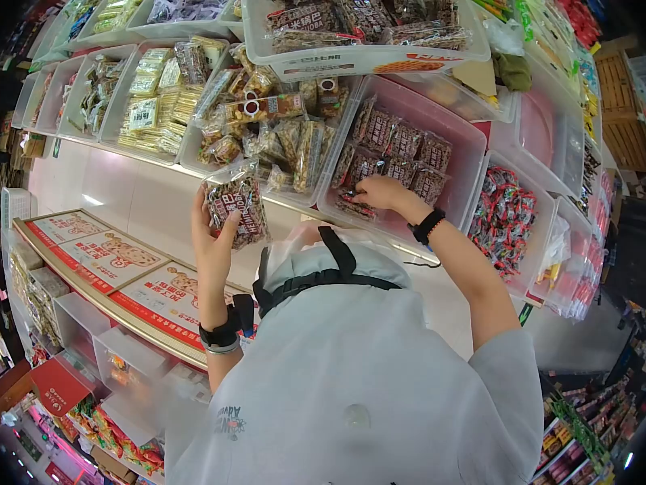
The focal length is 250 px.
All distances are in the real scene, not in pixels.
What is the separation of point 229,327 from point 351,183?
1.283 feet

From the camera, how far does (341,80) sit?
0.44 meters

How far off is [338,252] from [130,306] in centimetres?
90.2

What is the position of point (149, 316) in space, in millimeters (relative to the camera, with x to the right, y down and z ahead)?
(-689, 292, 783)

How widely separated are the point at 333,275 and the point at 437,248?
0.538ft

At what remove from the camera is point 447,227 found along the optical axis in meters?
0.34

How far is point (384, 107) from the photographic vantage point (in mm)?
509

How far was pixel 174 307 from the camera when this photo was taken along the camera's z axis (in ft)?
3.02

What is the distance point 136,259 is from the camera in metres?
1.08

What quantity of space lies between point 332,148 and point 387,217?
0.25 m

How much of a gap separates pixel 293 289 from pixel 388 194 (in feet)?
0.72

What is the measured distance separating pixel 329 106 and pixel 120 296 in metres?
1.05

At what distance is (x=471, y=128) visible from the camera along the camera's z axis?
1.391 feet

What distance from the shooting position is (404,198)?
0.39 meters

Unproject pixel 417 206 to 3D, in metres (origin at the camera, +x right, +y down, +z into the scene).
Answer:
(0.152, -0.059, 0.379)

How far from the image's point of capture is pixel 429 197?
0.55 meters

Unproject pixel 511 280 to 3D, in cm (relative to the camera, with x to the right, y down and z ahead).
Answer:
(53.8, 10.5, 55.2)

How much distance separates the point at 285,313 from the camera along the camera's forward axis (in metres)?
0.28
